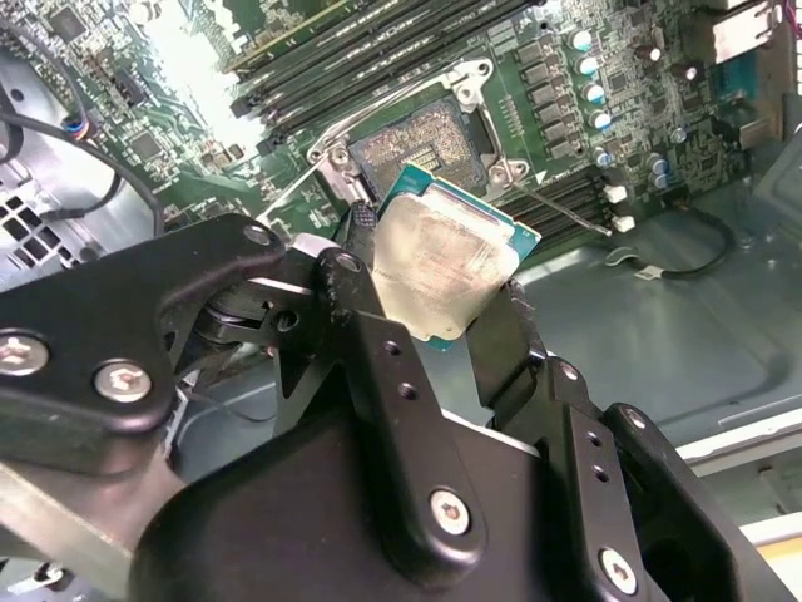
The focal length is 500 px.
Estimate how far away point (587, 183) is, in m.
0.27
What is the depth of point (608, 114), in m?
0.25
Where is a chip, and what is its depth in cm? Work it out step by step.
Pixel: (442, 266)
Edges: (375, 226), (493, 294)
Apparent size = √((493 − 375)² + (294 − 226)²) = 136 px
Real size ≈ 4.1 cm
Depth = focal length × real size ÷ apparent size = 500 × 4.1 ÷ 136 = 15.1 cm
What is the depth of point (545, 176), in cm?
27.0
